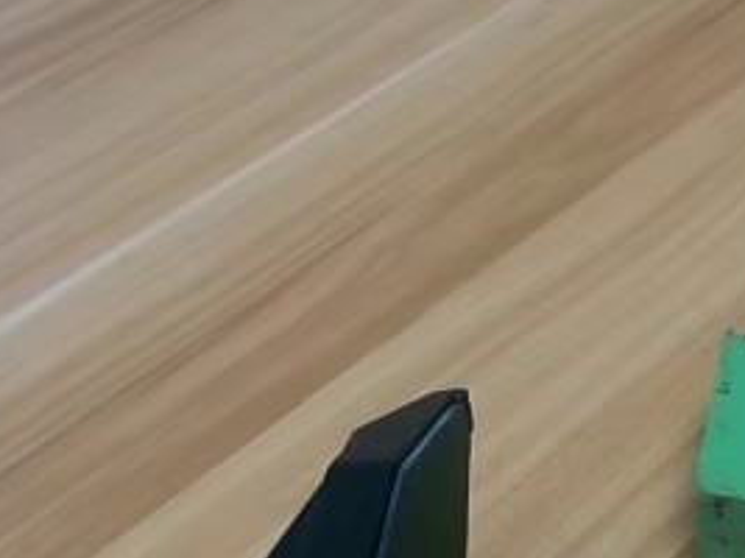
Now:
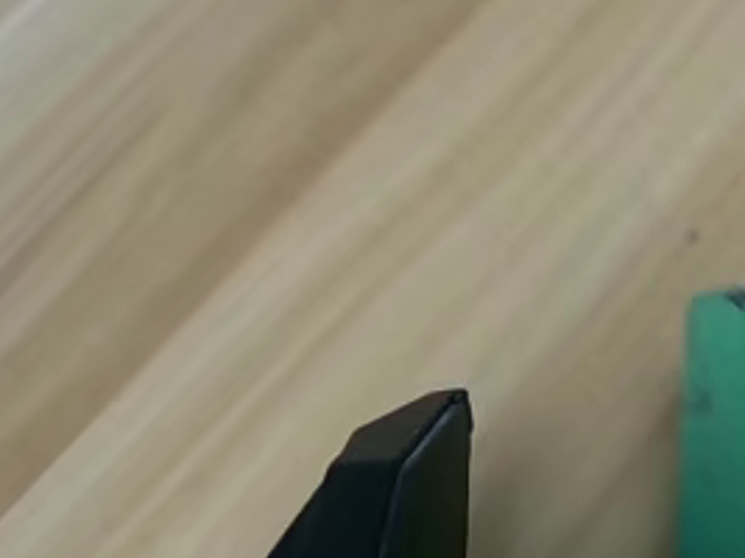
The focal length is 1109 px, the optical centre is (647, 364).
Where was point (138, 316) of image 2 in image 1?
[361, 328]
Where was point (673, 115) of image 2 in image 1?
[729, 258]
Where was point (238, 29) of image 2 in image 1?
[449, 165]
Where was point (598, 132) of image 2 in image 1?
[678, 261]
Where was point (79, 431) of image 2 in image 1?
[314, 390]
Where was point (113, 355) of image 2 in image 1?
[342, 349]
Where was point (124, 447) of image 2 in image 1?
[342, 404]
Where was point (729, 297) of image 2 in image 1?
out of view
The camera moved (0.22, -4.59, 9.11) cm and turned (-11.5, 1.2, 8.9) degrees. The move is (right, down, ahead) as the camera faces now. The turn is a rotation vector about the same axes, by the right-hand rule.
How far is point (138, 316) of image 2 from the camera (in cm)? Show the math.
Same point in image 1: (361, 328)
Lens distortion: small
Without the rotation = (361, 328) rotated by (11.5, -1.2, -8.9) degrees = (309, 149)
Shift in x = 309 - 138 = 171 px
Pixels from centre = 309 - 647 = -338 px
Depth = (focal length * move right - pixels from centre * move ahead) / shift = (1109 * 0.22 - (-338) * 9.11) / 171 = (243.98 - (-3079.18)) / 171 = 3323.16 / 171 = 19.4 cm
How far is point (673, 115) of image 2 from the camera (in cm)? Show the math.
Same point in image 1: (729, 258)
Lens distortion: small
Without the rotation = (729, 258) rotated by (11.5, -1.2, -8.9) degrees = (673, 17)
Shift in y = 17 - 115 = -98 px
Pixels from centre = 17 - 364 = -347 px
Depth = (focal length * move down - pixels from centre * move ahead) / shift = (1109 * (-4.59) - (-347) * 9.11) / (-98) = (-5090.31 - (-3161.17)) / (-98) = -1929.14 / (-98) = 19.7 cm
